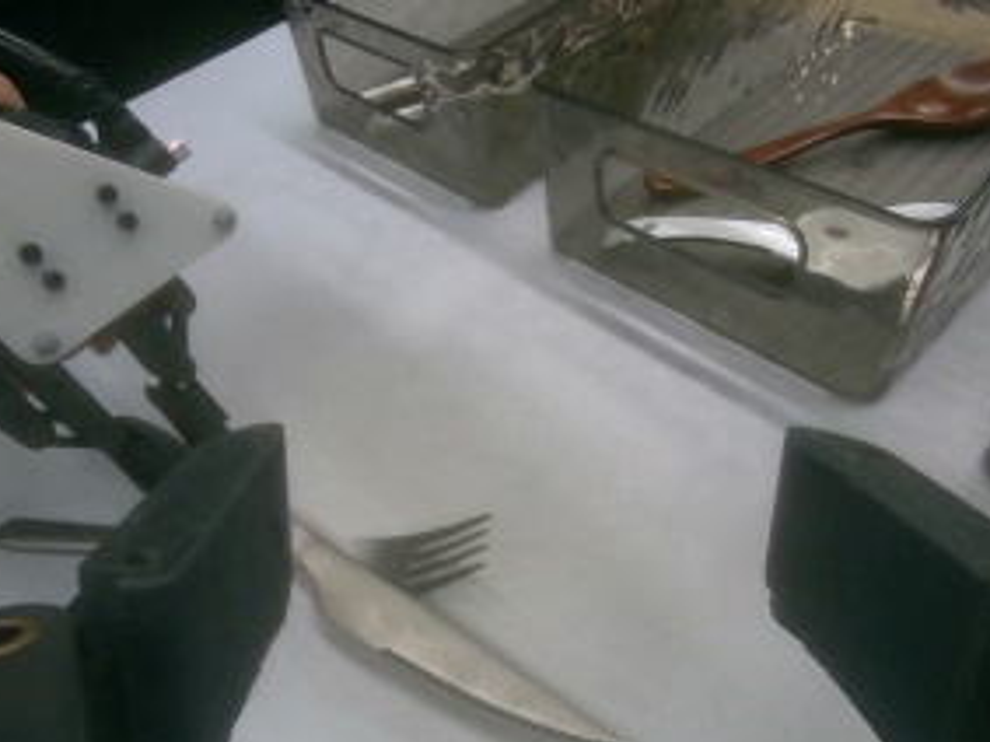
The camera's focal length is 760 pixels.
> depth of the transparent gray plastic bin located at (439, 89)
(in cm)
The transparent gray plastic bin located at (439, 89) lies at roughly 33.1 cm from the camera.
